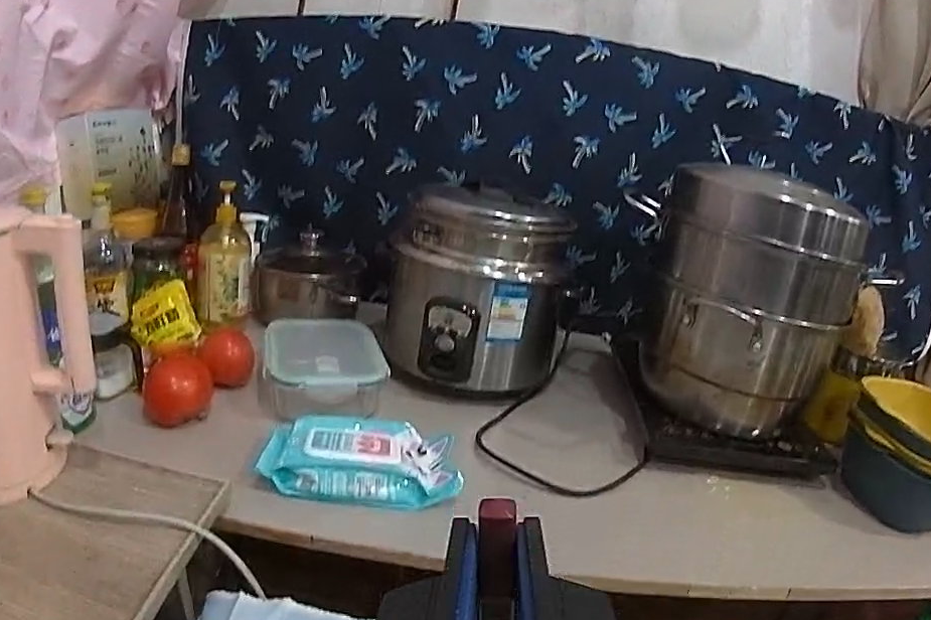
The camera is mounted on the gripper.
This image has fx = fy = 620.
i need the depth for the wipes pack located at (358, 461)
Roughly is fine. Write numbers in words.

Fifty-eight centimetres

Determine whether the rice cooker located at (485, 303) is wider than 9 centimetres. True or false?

True

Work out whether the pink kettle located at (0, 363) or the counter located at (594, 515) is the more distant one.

The counter

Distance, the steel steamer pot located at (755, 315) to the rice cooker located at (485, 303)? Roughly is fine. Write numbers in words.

Thirty-two centimetres

